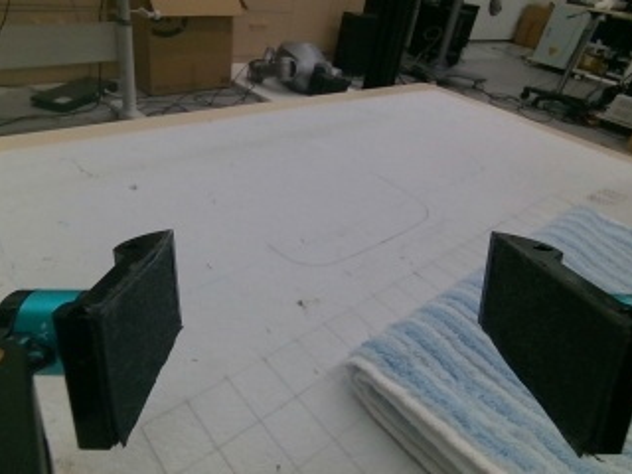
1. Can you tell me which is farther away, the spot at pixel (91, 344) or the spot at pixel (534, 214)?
the spot at pixel (534, 214)
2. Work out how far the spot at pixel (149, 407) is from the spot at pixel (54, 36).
179.8cm
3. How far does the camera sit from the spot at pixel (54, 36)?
150.2cm
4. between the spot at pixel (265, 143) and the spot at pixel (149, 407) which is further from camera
the spot at pixel (265, 143)
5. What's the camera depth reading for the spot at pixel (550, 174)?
44.8cm
